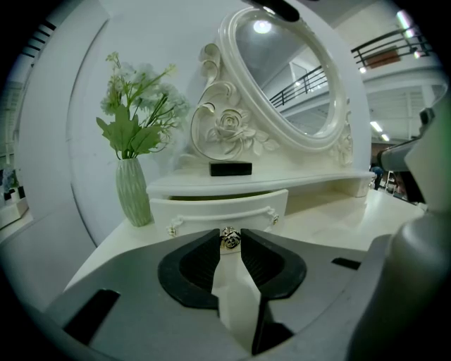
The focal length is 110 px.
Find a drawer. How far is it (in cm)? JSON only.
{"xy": [218, 211], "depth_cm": 10.2}
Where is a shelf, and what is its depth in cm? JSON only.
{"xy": [309, 182], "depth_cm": 14.3}
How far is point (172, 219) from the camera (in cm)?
10.0
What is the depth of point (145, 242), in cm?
12.3
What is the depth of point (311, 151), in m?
0.248
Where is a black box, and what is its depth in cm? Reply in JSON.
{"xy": [231, 169], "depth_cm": 14.6}
